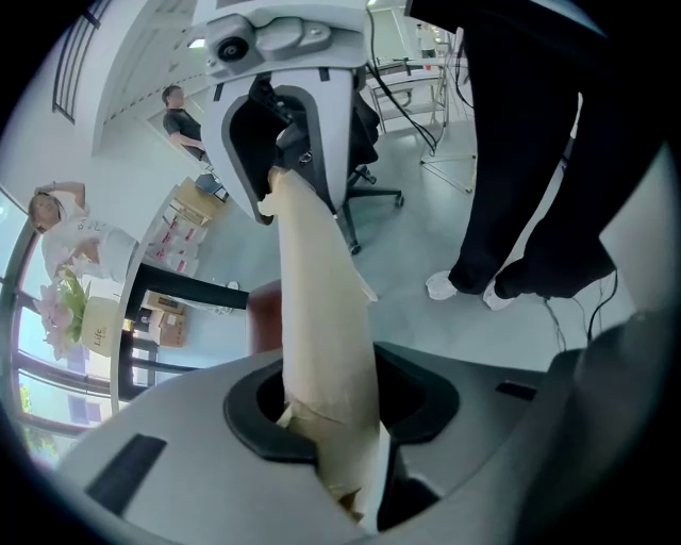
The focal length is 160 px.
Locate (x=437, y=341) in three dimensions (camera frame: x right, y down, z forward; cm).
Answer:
(41.3, 30.2, 56.3)

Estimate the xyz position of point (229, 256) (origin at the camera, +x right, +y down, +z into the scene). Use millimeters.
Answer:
(-1108, -123, 1460)

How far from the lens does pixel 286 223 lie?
0.329ft

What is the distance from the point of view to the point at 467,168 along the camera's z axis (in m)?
0.780

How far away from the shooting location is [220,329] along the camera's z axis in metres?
1.118

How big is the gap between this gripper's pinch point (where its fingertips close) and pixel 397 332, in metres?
0.637

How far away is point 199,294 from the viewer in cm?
42.8

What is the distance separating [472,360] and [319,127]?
2.706 ft

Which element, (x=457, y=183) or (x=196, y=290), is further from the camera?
(x=457, y=183)

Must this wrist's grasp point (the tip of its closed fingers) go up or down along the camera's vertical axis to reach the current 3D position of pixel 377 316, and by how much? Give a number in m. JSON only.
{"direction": "down", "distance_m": 0.172}

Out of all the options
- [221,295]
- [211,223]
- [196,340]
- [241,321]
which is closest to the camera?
[221,295]

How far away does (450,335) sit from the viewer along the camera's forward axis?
1.804 ft

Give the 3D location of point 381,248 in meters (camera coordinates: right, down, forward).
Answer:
(0.234, -0.104, 0.831)

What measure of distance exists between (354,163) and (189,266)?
2.375 m

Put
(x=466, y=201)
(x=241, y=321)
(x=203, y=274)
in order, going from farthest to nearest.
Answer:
(x=203, y=274) → (x=241, y=321) → (x=466, y=201)

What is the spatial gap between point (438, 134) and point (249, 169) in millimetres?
1684

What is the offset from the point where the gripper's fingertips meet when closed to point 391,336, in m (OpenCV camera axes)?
(0.227, 0.249, 0.541)

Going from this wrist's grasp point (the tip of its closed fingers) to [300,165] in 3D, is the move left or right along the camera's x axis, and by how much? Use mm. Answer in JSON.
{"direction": "left", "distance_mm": 172}

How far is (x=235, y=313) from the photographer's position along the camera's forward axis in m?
1.111

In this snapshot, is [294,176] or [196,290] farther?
[196,290]

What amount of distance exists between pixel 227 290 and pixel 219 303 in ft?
0.215

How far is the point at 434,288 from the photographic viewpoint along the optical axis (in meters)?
0.615

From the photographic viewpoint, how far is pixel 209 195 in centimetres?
258.5

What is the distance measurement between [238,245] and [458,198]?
1.828 meters

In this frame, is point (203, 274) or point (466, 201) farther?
point (203, 274)

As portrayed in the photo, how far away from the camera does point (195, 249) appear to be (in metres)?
1.888

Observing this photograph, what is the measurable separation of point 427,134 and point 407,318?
1512 millimetres
